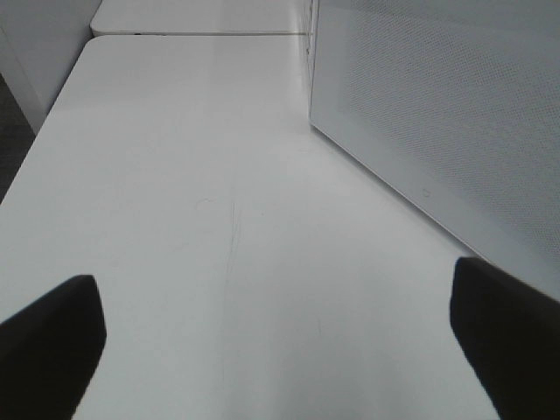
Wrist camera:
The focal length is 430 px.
Question: Is the spot at x=380, y=402 at less than 60 cm from the camera? Return a boolean.
Answer: True

Question: What's nearer the camera in this picture, the spot at x=197, y=24 or the spot at x=290, y=209?
Answer: The spot at x=290, y=209.

Question: Checking: how far is the spot at x=290, y=209 from the spot at x=381, y=341?
Answer: ~16.3 cm.

Question: Let me check the distance from the spot at x=82, y=290 to the spot at x=129, y=158.
Answer: ~43.2 cm.

Question: What's the z-distance of the spot at x=129, y=158 from the camera?
Answer: ~51.7 cm.

Question: i need the depth for the spot at x=82, y=290
Answer: ~10.9 cm.

